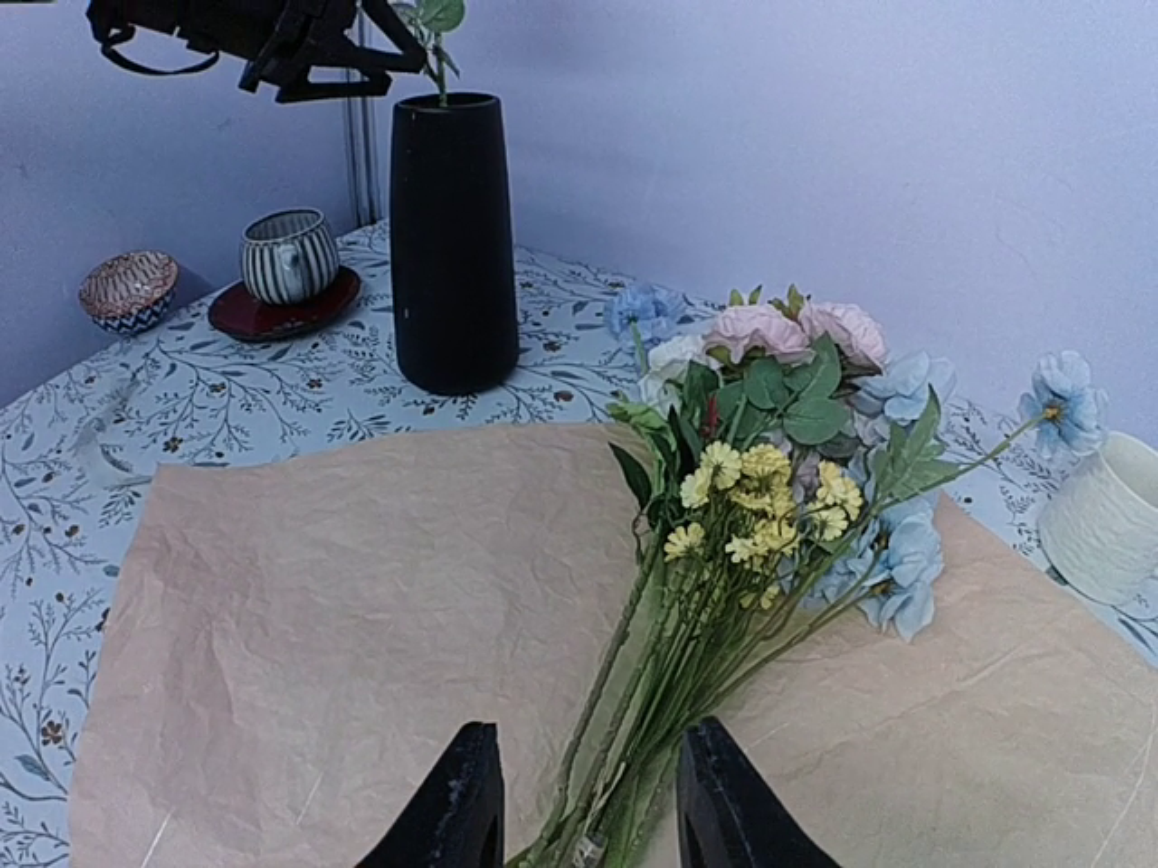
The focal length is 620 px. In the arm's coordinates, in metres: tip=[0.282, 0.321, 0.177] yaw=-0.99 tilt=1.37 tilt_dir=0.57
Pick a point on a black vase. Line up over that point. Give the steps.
Black vase: pixel (453, 248)
Where the gripper would land: below the picture
Offset right in the picture ≈ -0.082 m
Offset up in the picture ≈ 0.341 m
Picture right, in the arm's axes = (cos(yaw), sin(yaw)) = (cos(-0.99), sin(-0.99)) = (0.549, -0.836)
Picture up, in the arm's axes = (-sin(yaw), cos(yaw)) = (0.836, 0.549)
Move = offset right × picture right + offset up × picture up = -0.082 × (0.549, -0.836) + 0.341 × (0.836, 0.549) = (0.240, 0.256) m
Target = tip + move = (0.282, 0.321) + (0.240, 0.256) = (0.522, 0.577) m
Distance to move = √(0.240² + 0.256²) = 0.351 m
Lined up already (within 0.02 m)? 0.351 ≥ 0.02, so no
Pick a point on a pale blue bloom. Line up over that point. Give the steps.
Pale blue bloom: pixel (1063, 393)
Where the gripper would land: below the picture
Offset right in the picture ≈ 0.278 m
Offset up in the picture ≈ 0.190 m
Picture right, in the arm's axes = (cos(yaw), sin(yaw)) = (cos(-0.99), sin(-0.99)) = (0.549, -0.836)
Picture up, in the arm's axes = (-sin(yaw), cos(yaw)) = (0.836, 0.549)
Move = offset right × picture right + offset up × picture up = 0.278 × (0.549, -0.836) + 0.190 × (0.836, 0.549) = (0.311, -0.128) m
Target = tip + move = (0.282, 0.321) + (0.311, -0.128) = (0.593, 0.193) m
Distance to move = √(0.311² + (-0.128)²) = 0.336 m
Lined up already (within 0.02 m)? 0.336 ≥ 0.02, so no
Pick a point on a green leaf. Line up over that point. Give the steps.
Green leaf: pixel (815, 420)
Where the gripper would land: below the picture
Offset right in the picture ≈ 0.141 m
Offset up in the picture ≈ 0.234 m
Picture right, in the arm's axes = (cos(yaw), sin(yaw)) = (cos(-0.99), sin(-0.99)) = (0.549, -0.836)
Picture up, in the arm's axes = (-sin(yaw), cos(yaw)) = (0.836, 0.549)
Move = offset right × picture right + offset up × picture up = 0.141 × (0.549, -0.836) + 0.234 × (0.836, 0.549) = (0.273, 0.011) m
Target = tip + move = (0.282, 0.321) + (0.273, 0.011) = (0.555, 0.332) m
Distance to move = √(0.273² + 0.011²) = 0.273 m
Lined up already (within 0.02 m)? 0.273 ≥ 0.02, so no
